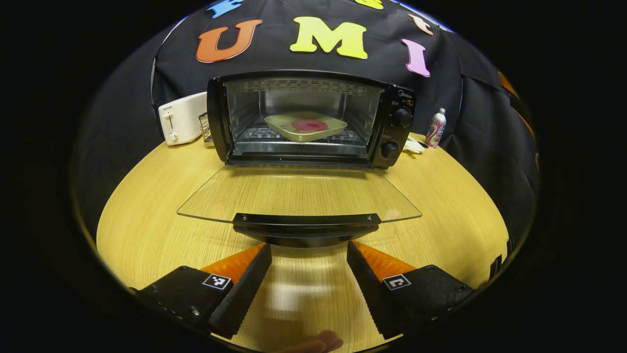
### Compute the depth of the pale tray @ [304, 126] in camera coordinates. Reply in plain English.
The camera is separated from the pale tray @ [304, 126] by 29.3 cm.

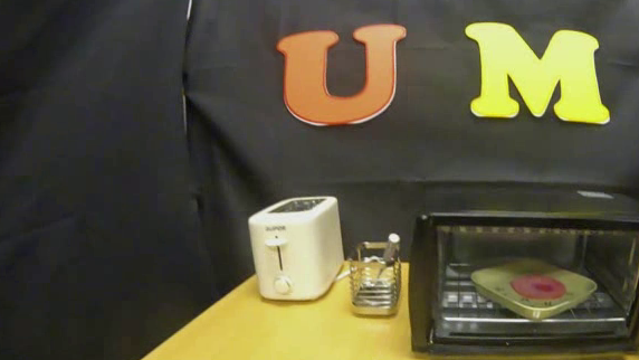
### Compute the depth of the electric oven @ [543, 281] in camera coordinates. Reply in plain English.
The camera is separated from the electric oven @ [543, 281] by 38.7 cm.

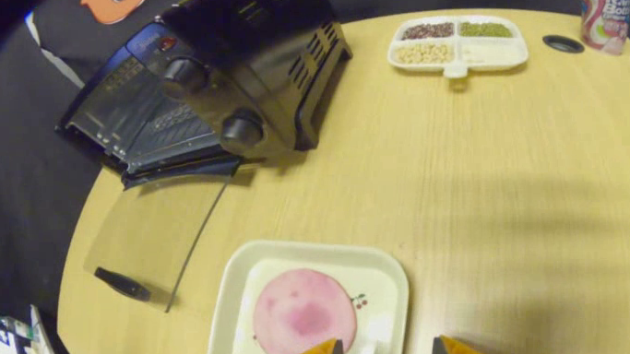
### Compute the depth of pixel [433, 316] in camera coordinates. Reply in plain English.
The camera is separated from pixel [433, 316] by 15.1 cm.

